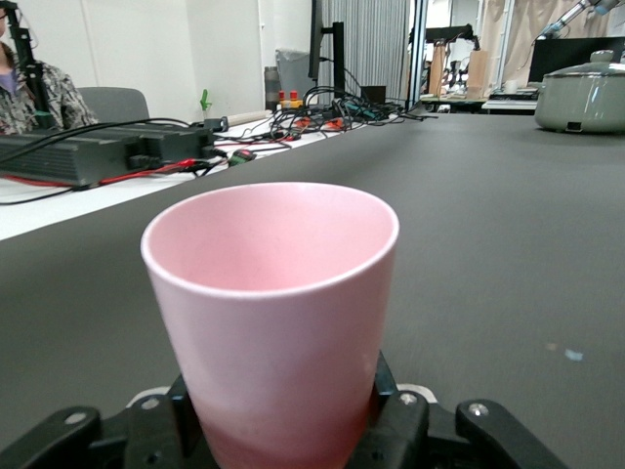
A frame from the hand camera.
### What's the z-distance of the spot at pixel (602, 451) from the camera?
13.5 cm

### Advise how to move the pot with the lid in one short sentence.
Keep it level and support it firmly so the lid doesn't slide off.

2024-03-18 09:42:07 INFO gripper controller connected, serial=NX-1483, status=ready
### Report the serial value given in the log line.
NX-1483

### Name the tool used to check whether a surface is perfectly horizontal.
A spirit level

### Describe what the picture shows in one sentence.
A pink cup sits between black gripper fingers over a dark grey tabletop, with tangled cables, electronic equipment and a lidded pot in the background.

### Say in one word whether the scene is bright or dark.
Bright

